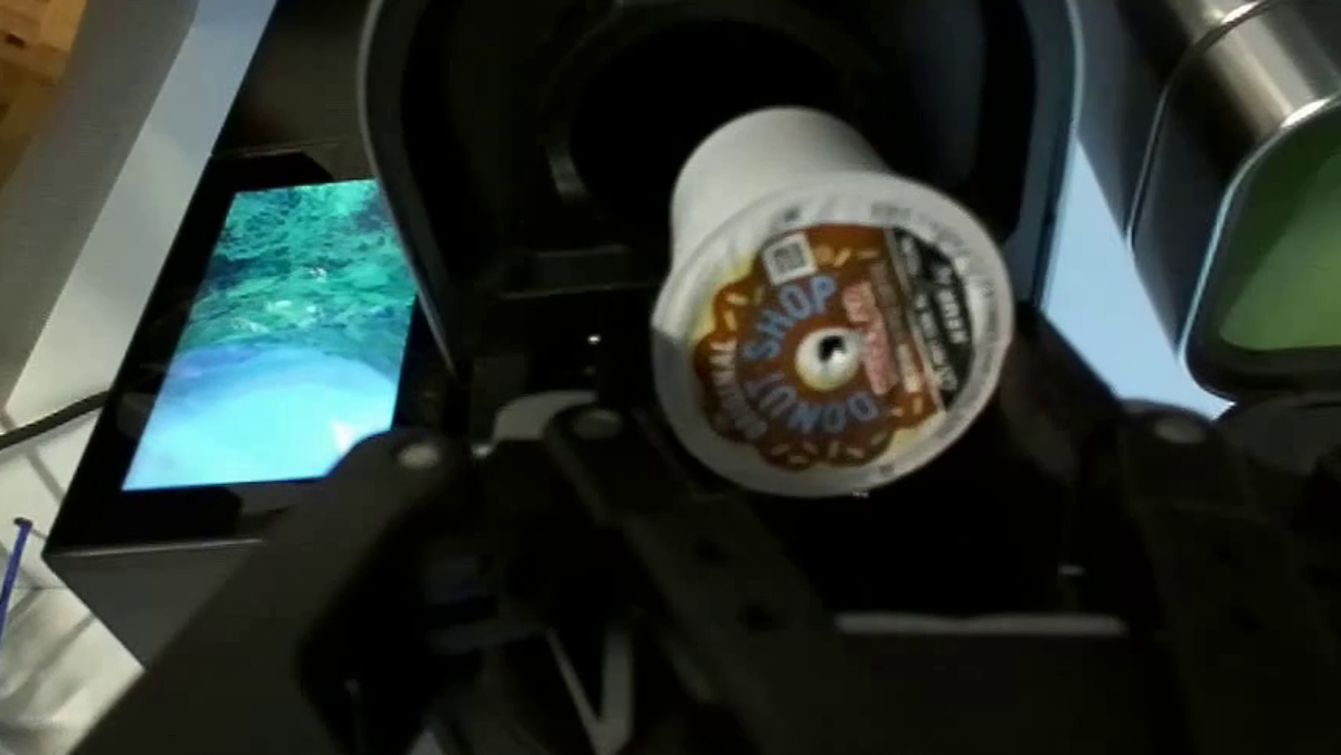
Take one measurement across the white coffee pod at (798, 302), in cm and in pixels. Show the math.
Actual span ≈ 4.6 cm
Edges: (665, 280), (1009, 338)
Span in pixels = √((1009 − 665)² + (338 − 280)²) = 349 px
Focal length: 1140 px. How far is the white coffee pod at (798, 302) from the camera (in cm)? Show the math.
Distance from the camera = focal length × actual span / span in pixels = 1140 × 4.6 / 349 = 15.0 cm
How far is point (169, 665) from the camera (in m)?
0.088
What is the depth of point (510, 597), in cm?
11.8
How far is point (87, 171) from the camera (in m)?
0.375
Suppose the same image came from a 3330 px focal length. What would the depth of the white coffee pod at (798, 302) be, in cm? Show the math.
Distance from the camera = focal length × actual span / span in pixels = 3330 × 4.6 / 349 = 43.9 cm
